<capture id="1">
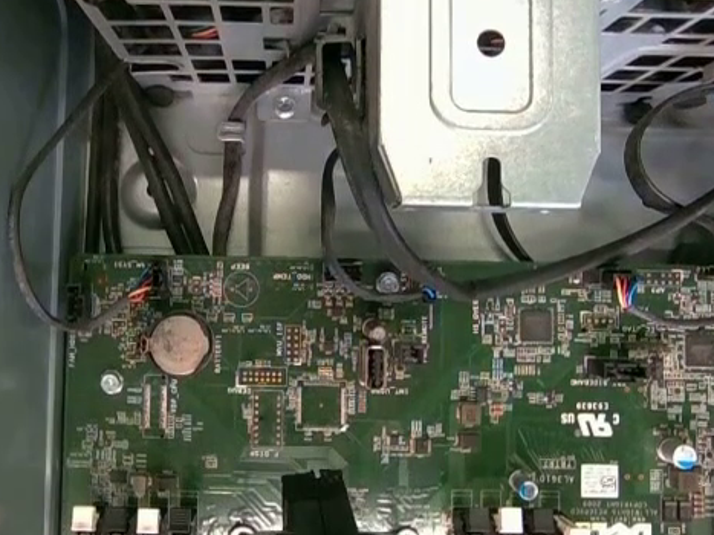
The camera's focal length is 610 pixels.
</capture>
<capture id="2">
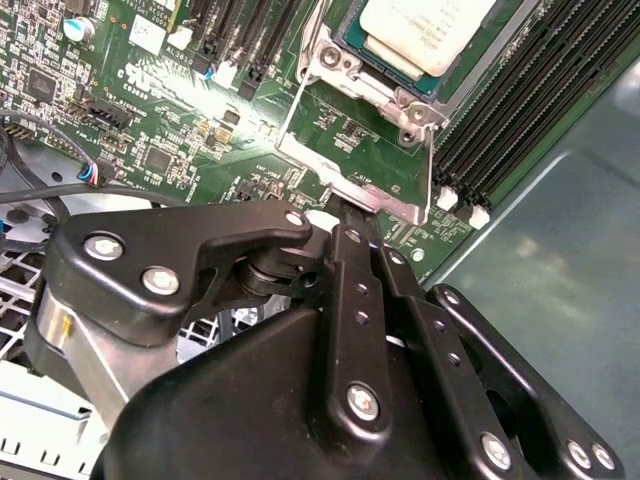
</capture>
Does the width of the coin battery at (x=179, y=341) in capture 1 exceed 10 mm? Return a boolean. True
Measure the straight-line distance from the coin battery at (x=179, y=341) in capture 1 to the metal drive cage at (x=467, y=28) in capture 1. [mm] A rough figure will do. 130
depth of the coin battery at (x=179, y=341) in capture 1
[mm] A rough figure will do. 203
